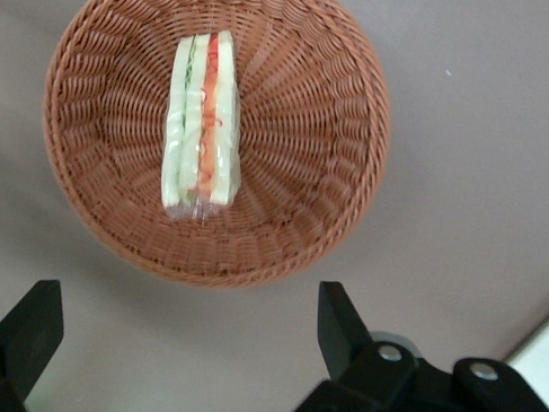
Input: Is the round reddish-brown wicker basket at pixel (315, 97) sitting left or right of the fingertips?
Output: Right
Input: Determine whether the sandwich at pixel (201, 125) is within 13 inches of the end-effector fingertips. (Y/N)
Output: Y
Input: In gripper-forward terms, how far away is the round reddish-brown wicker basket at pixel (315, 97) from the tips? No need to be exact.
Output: ~9 inches
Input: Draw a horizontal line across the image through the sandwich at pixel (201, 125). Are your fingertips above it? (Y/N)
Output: N
